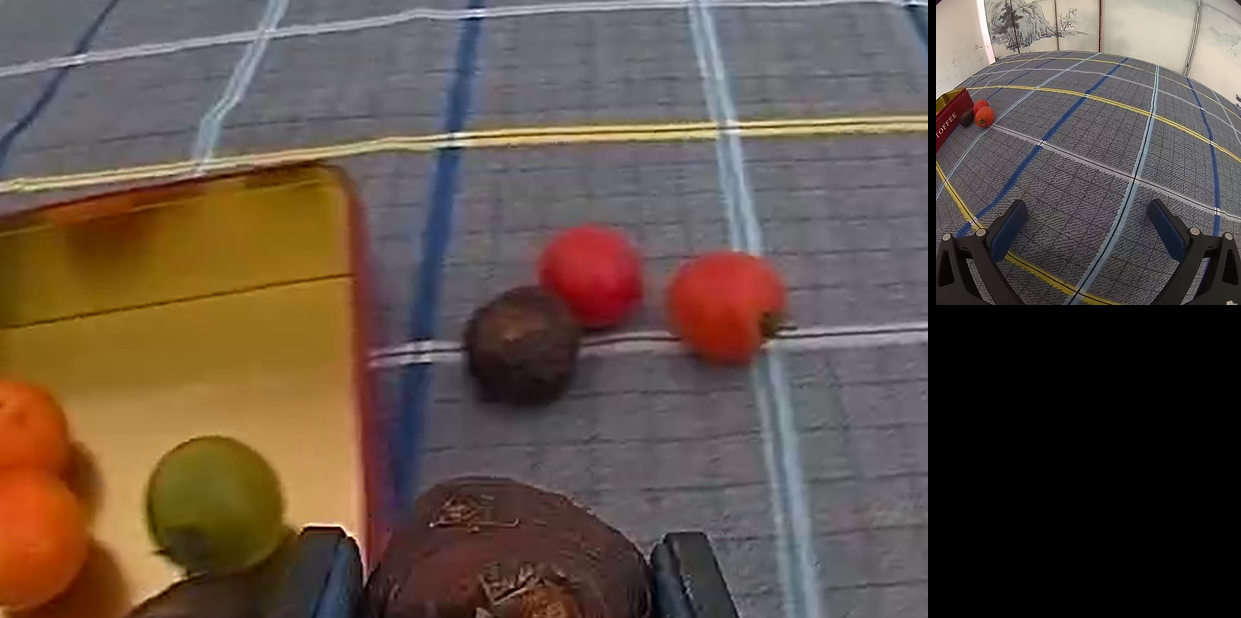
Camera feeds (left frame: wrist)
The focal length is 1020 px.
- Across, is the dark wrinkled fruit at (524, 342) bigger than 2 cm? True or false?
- true
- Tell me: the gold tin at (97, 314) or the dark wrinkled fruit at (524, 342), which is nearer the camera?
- the dark wrinkled fruit
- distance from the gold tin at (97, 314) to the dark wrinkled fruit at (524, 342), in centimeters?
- ~15.6 cm
